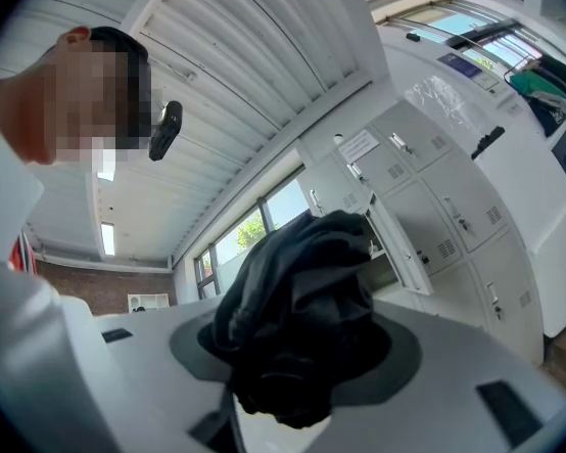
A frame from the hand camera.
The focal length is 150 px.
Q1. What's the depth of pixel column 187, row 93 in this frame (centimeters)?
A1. 109.1 centimeters.

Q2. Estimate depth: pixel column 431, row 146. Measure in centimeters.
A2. About 52.5 centimeters from the camera.

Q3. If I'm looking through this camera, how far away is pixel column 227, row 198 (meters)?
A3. Around 2.307 meters.

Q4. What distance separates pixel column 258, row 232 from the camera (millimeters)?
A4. I'd estimate 2364 millimeters.

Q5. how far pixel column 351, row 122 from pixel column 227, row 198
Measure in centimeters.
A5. Best guess: 198.3 centimeters.

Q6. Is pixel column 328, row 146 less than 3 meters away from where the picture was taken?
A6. Yes.

